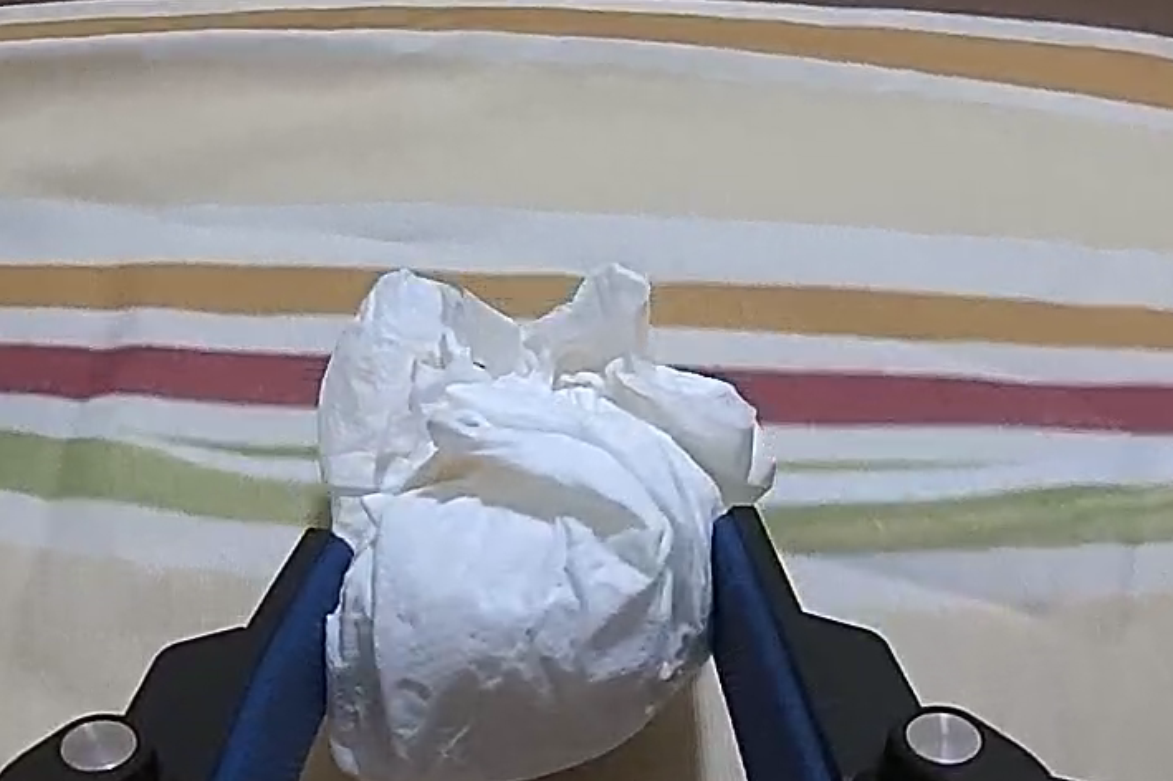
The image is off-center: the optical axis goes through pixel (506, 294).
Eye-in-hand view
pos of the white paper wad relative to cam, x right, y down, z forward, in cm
(0.0, 2.9, 9.6)

